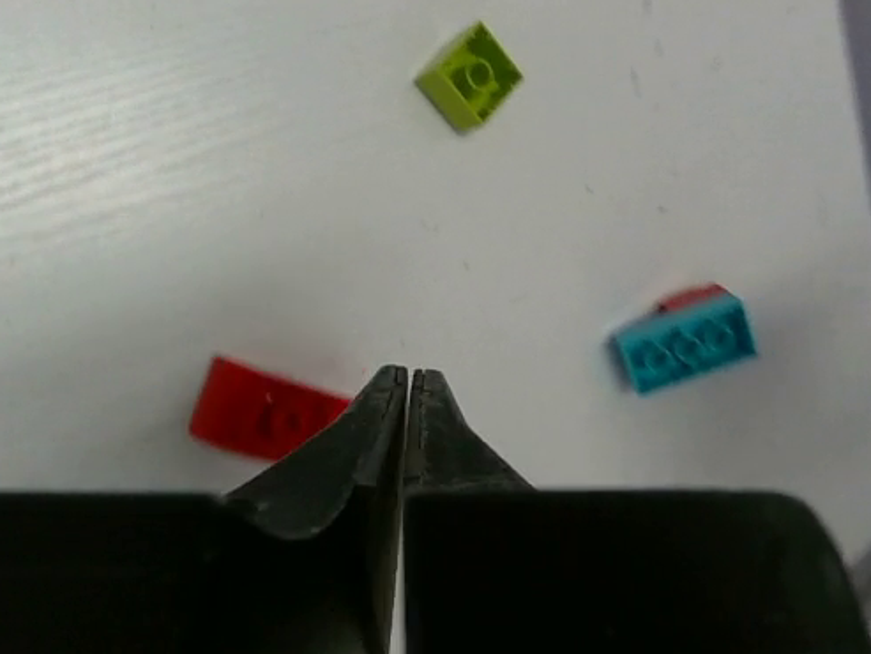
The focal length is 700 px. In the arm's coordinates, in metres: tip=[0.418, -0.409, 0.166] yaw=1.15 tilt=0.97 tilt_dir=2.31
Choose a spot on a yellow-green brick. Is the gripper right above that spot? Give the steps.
Yellow-green brick: at (469, 80)
Going straight down, the gripper lands at: (235, 340)
Error right in the picture ≈ 0.095 m
Error up in the picture ≈ 0.111 m
Picture right, in the arm's axes = (cos(yaw), sin(yaw)) = (cos(1.15), sin(1.15)) = (0.408, 0.913)
Picture up, in the arm's axes = (-sin(yaw), cos(yaw)) = (-0.913, 0.408)
Move = error right × picture right + error up × picture up = 0.095 × (0.408, 0.913) + 0.111 × (-0.913, 0.408) = (-0.063, 0.132) m
New position = tip + move = (0.418, -0.409) + (-0.063, 0.132) = (0.355, -0.277) m
Length of the move = √((-0.063)² + 0.132²) = 0.146 m
Lined up (within 0.02 m)? 0.146 ≥ 0.02, so no
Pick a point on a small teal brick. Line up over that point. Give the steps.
Small teal brick: at (668, 349)
Going straight down, the gripper lands at: (235, 340)
Error right in the picture ≈ 0.215 m
Error up in the picture ≈ -0.010 m
Picture right, in the arm's axes = (cos(yaw), sin(yaw)) = (cos(1.15), sin(1.15)) = (0.408, 0.913)
Picture up, in the arm's axes = (-sin(yaw), cos(yaw)) = (-0.913, 0.408)
Move = error right × picture right + error up × picture up = 0.215 × (0.408, 0.913) + (-0.010) × (-0.913, 0.408) = (0.097, 0.192) m
New position = tip + move = (0.418, -0.409) + (0.097, 0.192) = (0.515, -0.217) m
Length of the move = √(0.097² + 0.192²) = 0.215 m
Already lined up (within 0.02 m)? 0.215 ≥ 0.02, so no
